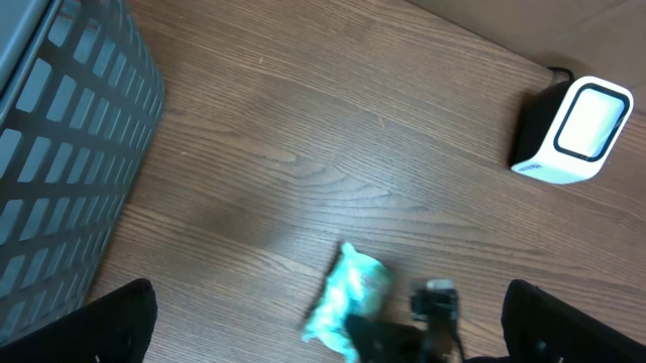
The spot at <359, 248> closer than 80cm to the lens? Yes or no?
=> Yes.
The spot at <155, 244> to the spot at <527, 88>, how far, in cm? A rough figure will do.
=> Approximately 54cm.
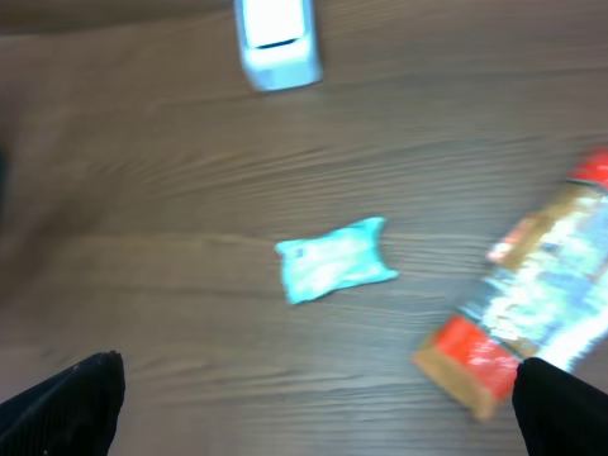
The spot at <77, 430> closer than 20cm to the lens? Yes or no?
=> Yes.
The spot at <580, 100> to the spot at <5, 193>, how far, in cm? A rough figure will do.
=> Approximately 86cm.
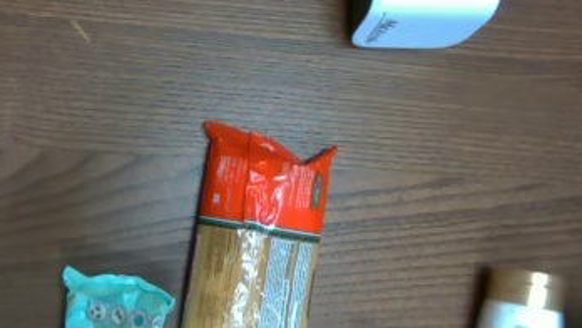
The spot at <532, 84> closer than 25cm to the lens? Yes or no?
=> No.
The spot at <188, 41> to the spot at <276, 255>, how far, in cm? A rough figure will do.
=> Approximately 16cm.
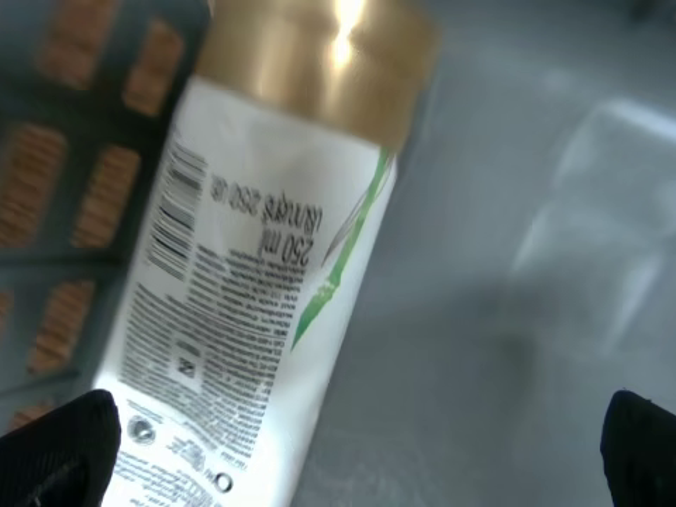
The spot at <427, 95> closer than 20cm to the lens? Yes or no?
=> Yes.
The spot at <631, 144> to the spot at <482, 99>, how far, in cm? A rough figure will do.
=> Approximately 4cm.
